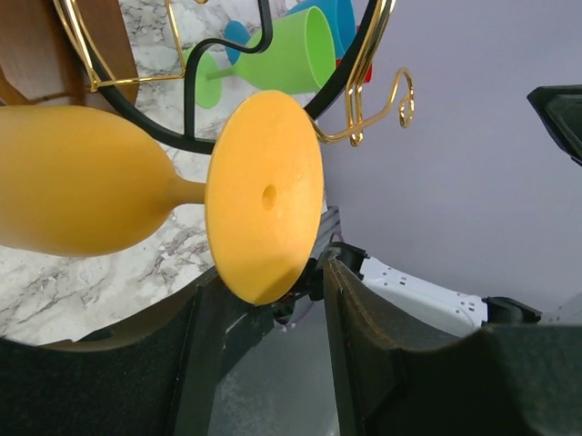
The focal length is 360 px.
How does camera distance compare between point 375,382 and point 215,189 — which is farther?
point 215,189

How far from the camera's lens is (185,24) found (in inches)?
16.83

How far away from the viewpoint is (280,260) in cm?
13.4

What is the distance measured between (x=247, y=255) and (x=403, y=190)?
0.72 meters

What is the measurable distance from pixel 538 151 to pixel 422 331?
0.73 meters

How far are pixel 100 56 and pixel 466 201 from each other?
0.69 meters

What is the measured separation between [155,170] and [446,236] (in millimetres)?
735

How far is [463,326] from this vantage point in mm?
501

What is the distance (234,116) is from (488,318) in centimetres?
53.9

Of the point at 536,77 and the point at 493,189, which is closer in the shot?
the point at 536,77

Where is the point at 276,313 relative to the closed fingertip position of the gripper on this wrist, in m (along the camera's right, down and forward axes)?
(-0.024, 0.142, 0.481)

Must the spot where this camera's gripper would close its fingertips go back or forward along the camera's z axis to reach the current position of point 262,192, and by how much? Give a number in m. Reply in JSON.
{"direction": "back", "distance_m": 0.025}

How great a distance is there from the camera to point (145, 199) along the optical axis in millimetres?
153

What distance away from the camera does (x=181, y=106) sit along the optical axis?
0.42 metres

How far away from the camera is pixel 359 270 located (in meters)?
0.55

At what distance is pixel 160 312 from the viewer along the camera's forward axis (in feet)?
0.29

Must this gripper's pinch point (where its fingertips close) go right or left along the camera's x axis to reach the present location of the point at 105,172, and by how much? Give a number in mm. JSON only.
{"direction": "left", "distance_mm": 72}

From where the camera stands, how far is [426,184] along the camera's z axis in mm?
763

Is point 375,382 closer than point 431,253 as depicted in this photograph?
Yes

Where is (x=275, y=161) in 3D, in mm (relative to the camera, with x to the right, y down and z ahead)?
(-7, -22, 127)

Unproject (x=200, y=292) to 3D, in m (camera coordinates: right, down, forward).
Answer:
(-0.028, 0.020, 0.105)

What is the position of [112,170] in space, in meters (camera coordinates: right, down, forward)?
(-0.077, -0.022, 0.149)

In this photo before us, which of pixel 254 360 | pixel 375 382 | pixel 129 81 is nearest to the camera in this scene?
pixel 375 382

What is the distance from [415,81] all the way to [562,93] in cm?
45.7

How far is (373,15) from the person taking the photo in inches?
7.07

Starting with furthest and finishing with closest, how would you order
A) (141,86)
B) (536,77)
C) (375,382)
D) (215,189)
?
(536,77)
(141,86)
(215,189)
(375,382)

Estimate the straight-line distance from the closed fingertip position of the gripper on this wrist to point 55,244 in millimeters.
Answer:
103
